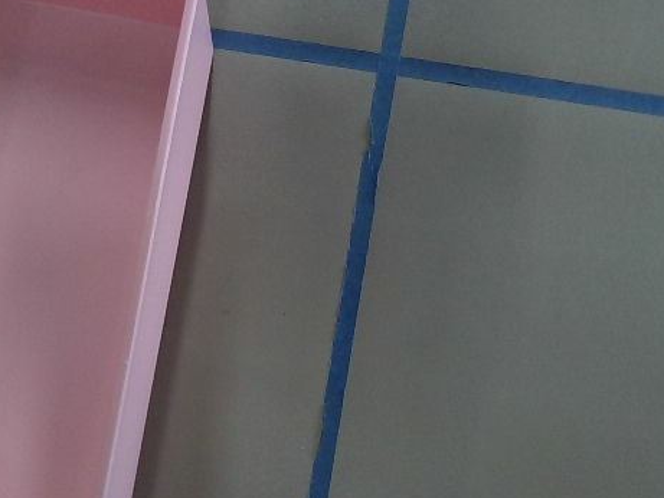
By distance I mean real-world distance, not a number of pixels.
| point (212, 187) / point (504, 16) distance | 0.175 metres |
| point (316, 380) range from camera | 0.347 metres |
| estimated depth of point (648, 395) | 0.355 metres |
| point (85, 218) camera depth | 0.338 metres |
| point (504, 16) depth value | 0.350 metres |
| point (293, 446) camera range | 0.346 metres |
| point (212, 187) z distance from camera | 0.343 metres |
